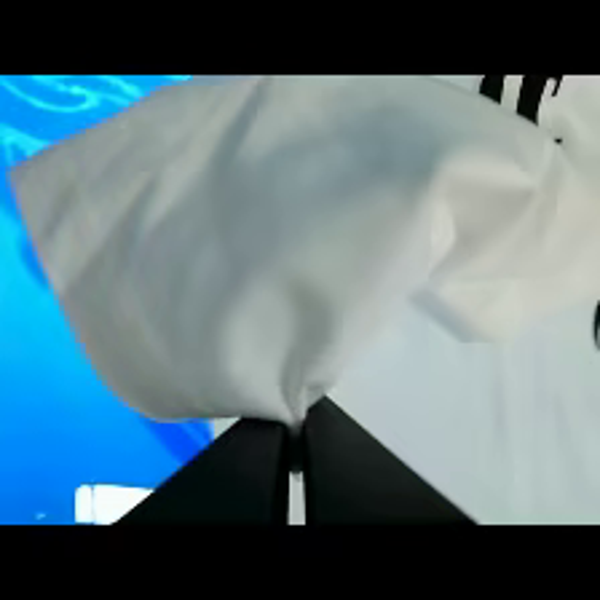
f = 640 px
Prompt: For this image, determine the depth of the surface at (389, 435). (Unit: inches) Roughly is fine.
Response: 12

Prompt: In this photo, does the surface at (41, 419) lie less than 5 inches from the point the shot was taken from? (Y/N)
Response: N

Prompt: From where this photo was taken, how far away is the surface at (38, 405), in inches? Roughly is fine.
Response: 10

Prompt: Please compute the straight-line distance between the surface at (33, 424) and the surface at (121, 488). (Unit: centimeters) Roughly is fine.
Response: 5

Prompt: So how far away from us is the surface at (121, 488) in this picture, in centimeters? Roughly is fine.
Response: 28

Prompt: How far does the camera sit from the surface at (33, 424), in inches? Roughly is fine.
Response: 10

